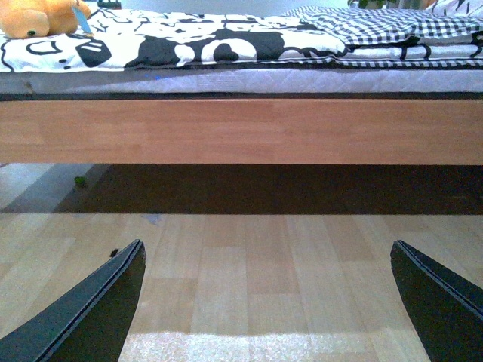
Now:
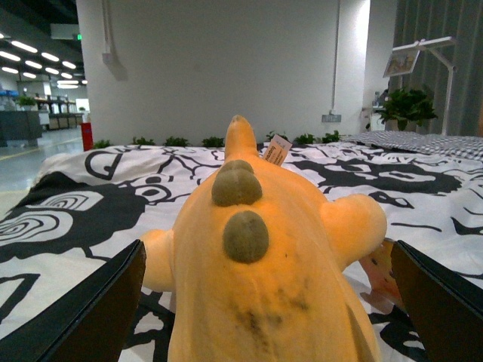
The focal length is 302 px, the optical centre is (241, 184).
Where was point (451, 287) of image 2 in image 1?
on the gripper
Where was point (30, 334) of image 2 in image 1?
on the gripper
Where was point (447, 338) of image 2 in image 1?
on the gripper
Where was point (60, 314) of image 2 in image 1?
on the gripper
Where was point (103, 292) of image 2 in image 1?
on the gripper
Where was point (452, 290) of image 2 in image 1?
on the gripper
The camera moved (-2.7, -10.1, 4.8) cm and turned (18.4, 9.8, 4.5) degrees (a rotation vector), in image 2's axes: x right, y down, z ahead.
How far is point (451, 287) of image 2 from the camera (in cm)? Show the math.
Same point in image 1: it moves with the camera, so can't triangulate
Estimated depth ≈ 7.8 cm
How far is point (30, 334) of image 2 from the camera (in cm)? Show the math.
Same point in image 1: it moves with the camera, so can't triangulate
Estimated depth ≈ 6.2 cm
